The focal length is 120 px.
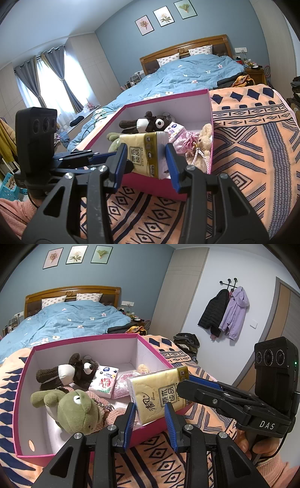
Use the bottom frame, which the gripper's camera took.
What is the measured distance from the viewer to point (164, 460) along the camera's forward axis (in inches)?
7.19

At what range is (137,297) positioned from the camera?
1865mm

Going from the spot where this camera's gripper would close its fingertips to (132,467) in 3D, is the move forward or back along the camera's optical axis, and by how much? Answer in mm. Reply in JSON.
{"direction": "forward", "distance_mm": 27}

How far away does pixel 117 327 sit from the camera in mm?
758

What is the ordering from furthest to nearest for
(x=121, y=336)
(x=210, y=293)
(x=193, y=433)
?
(x=210, y=293), (x=121, y=336), (x=193, y=433)

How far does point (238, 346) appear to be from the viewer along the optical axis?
1072 millimetres

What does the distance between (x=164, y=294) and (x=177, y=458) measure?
2.472 m

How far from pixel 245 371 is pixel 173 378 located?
1.464m

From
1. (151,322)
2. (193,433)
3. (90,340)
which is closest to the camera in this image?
(193,433)

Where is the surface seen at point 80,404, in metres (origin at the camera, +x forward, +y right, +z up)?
(0.118, -0.085, -0.035)

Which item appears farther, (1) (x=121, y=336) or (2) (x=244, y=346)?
(2) (x=244, y=346)

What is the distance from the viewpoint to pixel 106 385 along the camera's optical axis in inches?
9.39

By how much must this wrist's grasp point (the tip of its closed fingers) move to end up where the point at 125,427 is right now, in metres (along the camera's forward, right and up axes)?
(-0.053, -0.018, -0.003)

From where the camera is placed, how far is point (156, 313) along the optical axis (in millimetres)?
2187

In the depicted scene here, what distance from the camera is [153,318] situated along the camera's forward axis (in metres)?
2.288

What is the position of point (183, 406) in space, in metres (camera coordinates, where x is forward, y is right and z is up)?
(0.134, 0.041, -0.037)

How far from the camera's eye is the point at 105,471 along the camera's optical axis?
0.040 m

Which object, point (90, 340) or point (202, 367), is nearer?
point (90, 340)

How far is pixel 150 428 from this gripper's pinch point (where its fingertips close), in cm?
4.3

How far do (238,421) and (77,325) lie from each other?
1.153 meters

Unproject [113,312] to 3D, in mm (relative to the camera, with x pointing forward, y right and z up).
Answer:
(1362, -516, 874)

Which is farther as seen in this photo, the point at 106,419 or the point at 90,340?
the point at 90,340

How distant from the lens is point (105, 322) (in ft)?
3.324

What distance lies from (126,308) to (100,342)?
6.869 ft

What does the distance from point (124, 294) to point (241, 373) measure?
7.393 ft

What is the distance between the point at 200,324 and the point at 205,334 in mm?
162

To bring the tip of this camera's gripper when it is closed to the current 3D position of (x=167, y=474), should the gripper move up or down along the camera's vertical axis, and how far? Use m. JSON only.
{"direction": "down", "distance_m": 0.151}
